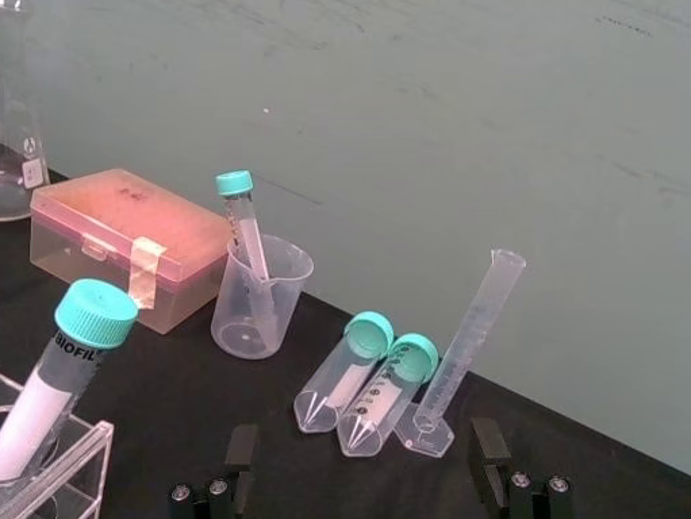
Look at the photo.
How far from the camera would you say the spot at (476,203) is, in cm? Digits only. 62.8
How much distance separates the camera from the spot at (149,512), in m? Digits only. 0.244
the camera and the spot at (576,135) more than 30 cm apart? Yes.
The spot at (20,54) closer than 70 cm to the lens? Yes.
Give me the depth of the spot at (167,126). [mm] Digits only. 728
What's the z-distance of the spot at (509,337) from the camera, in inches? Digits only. 26.5
